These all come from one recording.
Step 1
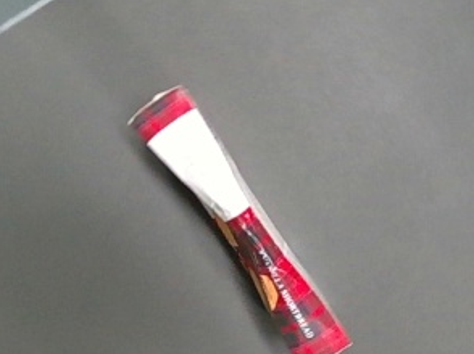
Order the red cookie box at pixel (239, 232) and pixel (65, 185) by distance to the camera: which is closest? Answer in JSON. {"value": "red cookie box at pixel (239, 232)"}
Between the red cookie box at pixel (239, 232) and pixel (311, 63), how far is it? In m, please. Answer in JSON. {"value_m": 0.173}
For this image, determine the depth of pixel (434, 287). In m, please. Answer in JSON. {"value_m": 0.520}
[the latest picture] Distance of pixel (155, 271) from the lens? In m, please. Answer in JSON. {"value_m": 0.525}
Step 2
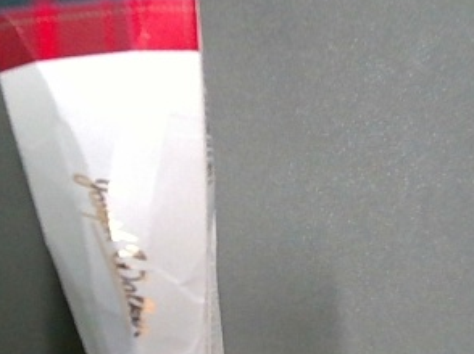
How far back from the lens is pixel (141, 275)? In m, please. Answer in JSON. {"value_m": 0.115}
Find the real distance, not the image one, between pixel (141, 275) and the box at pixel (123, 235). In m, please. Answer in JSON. {"value_m": 0.008}
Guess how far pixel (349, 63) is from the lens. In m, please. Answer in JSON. {"value_m": 0.226}
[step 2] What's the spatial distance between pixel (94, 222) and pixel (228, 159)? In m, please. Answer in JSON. {"value_m": 0.114}
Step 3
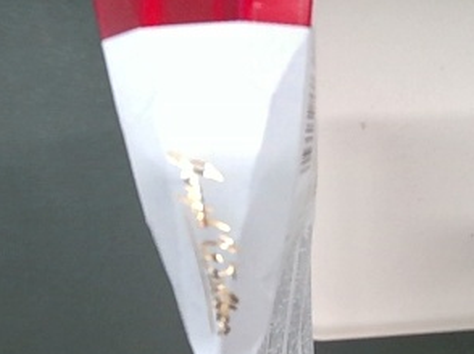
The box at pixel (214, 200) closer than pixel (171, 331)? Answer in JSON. {"value": true}
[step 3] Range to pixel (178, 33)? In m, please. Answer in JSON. {"value_m": 0.125}
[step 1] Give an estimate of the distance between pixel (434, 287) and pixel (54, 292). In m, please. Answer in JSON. {"value_m": 0.322}
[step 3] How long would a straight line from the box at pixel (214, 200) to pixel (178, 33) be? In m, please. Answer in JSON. {"value_m": 0.033}
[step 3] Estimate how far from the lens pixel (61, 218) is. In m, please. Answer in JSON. {"value_m": 0.419}
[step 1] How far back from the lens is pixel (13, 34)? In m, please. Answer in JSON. {"value_m": 0.518}
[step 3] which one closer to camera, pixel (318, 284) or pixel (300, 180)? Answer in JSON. {"value": "pixel (300, 180)"}
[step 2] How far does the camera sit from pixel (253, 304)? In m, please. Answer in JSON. {"value_m": 0.227}
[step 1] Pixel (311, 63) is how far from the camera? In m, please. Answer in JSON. {"value_m": 0.513}
